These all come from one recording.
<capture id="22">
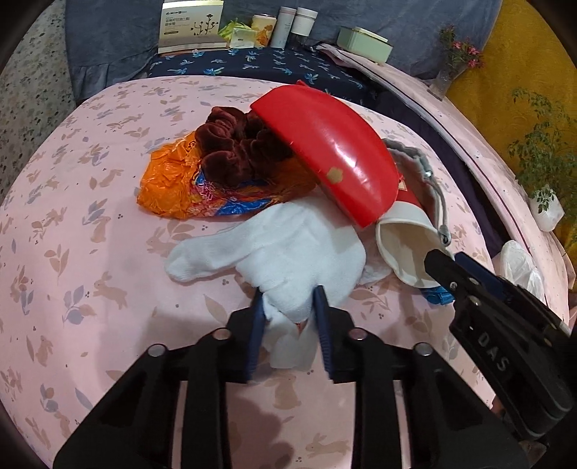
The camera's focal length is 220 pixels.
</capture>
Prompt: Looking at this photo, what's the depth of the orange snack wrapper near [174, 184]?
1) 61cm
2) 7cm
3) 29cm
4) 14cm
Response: 4)

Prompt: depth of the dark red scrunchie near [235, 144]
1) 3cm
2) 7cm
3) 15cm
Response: 3)

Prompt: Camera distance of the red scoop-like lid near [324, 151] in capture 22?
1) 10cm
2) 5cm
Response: 1)

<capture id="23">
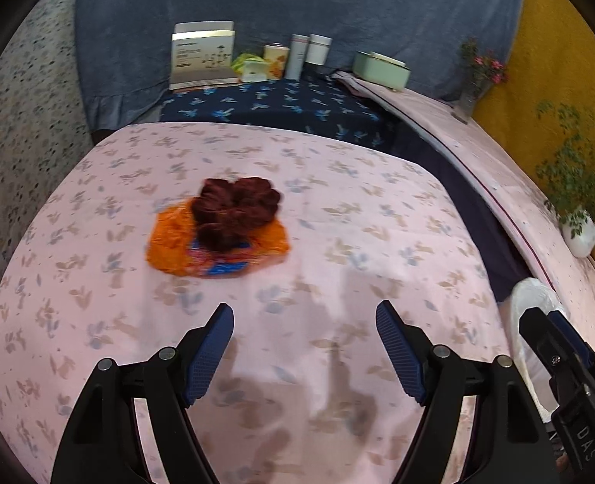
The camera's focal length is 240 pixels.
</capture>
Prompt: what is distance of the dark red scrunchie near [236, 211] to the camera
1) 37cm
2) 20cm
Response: 2)

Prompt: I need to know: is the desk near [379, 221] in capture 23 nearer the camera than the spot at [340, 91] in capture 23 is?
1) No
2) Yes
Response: 2)

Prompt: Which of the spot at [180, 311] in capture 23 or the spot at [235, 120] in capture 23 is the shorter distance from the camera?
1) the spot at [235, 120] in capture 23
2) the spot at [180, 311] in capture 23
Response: 2)

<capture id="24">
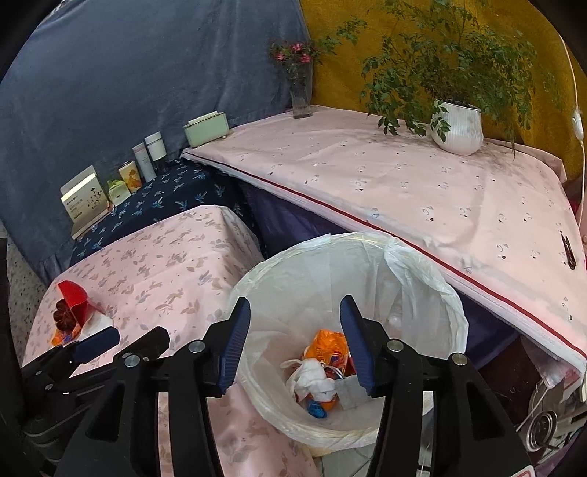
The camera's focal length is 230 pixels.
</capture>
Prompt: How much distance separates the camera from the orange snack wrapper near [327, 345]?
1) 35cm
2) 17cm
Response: 1)

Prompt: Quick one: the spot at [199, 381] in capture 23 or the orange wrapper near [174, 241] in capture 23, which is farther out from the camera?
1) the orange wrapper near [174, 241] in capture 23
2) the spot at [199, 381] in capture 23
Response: 1)

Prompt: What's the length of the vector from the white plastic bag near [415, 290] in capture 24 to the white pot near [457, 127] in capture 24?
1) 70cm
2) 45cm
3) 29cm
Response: 2)

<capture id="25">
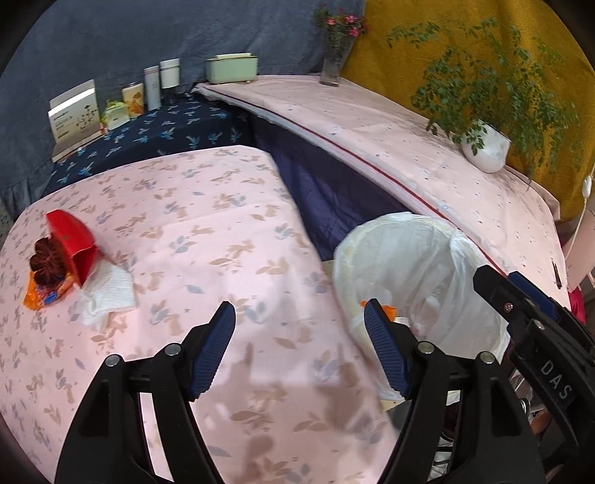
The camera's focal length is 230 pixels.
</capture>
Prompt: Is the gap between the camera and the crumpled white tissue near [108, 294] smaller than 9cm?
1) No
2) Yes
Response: 1)

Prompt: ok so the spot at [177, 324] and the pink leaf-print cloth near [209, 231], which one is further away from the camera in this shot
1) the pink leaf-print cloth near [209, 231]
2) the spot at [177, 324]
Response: 1)

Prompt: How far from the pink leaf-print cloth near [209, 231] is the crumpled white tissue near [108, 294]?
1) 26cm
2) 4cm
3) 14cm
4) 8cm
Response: 3)

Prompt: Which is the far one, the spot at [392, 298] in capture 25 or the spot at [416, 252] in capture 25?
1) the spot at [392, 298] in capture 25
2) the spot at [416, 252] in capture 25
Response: 1)

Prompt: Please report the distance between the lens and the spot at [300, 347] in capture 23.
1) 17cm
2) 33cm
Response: 1)

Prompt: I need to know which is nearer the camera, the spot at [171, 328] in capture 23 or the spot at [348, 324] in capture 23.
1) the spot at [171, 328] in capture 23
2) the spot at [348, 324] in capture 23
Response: 1)

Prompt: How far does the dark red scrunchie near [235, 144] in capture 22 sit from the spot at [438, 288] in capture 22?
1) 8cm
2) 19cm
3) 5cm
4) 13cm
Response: 2)

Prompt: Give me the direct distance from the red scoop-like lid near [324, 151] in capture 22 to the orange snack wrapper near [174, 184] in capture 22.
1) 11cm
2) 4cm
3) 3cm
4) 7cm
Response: 1)

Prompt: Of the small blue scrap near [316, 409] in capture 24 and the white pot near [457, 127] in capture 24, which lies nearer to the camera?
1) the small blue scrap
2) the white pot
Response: 1)

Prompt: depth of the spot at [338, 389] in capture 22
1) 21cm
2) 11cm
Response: 2)

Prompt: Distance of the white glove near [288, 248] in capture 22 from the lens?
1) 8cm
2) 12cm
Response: 2)

